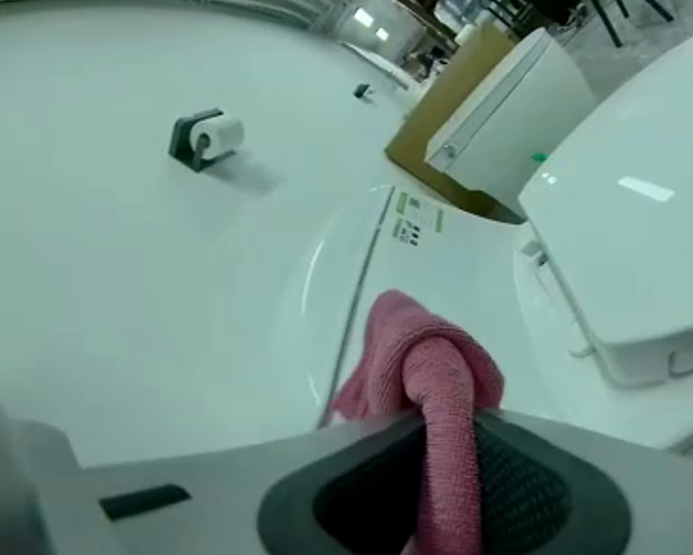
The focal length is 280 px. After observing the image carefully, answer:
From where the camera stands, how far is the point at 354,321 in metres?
0.232

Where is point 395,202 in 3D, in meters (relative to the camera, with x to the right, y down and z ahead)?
(0.063, -0.102, 0.380)

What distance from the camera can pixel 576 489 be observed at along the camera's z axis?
4.0 cm

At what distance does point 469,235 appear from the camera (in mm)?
380

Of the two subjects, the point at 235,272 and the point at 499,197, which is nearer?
the point at 235,272

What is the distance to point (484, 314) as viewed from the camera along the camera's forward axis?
0.966ft

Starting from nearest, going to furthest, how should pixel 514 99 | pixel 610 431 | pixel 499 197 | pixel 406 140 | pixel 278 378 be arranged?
pixel 610 431 < pixel 278 378 < pixel 514 99 < pixel 499 197 < pixel 406 140

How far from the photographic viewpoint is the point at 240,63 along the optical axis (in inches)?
51.90

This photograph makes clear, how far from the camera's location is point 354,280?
0.860 feet

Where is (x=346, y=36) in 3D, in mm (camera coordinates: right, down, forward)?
(-295, -3992, 4065)

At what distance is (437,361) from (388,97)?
312.2 cm

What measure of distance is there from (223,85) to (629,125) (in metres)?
1.350

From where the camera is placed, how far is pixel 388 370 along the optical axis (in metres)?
0.107

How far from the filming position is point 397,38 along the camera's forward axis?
3.837 m

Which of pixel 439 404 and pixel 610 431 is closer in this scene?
pixel 439 404

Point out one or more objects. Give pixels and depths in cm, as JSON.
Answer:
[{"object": "pink cloth", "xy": [427, 406], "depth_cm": 9.5}]

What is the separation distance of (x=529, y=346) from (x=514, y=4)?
3899 mm

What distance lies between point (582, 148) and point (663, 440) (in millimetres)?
325
